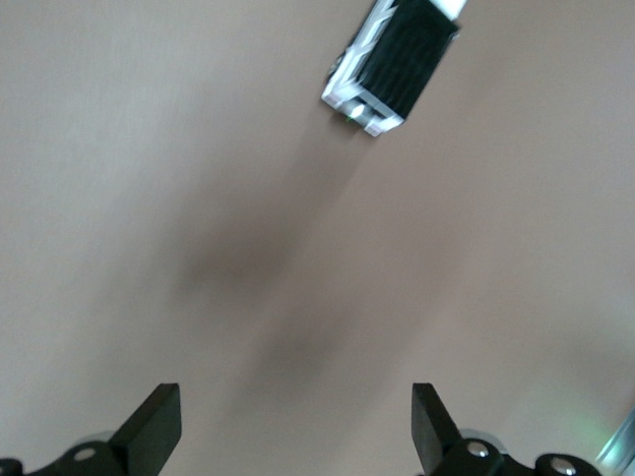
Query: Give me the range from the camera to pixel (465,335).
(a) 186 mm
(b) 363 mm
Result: b
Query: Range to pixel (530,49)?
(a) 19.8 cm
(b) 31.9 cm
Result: b
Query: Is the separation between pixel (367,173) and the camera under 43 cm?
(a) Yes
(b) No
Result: a
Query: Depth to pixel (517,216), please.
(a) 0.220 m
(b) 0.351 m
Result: b
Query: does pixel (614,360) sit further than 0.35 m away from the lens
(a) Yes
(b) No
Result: a
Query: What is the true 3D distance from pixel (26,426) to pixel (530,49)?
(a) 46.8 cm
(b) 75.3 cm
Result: a
